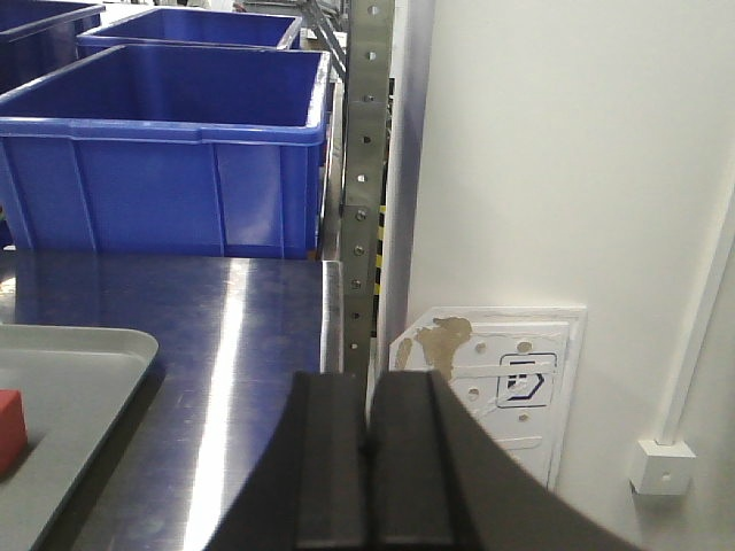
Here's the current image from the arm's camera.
### State the gripper-frame displacement from the fingertips to the red block at (9, 427).
Left by 185 mm, down by 120 mm, forward by 147 mm

### How far do I need to slide sideways to line up with the tray at (80, 367)?
Left by 192 mm

### Distance from the jaw tips to the tray at (80, 367) along the approach axis?
237 mm

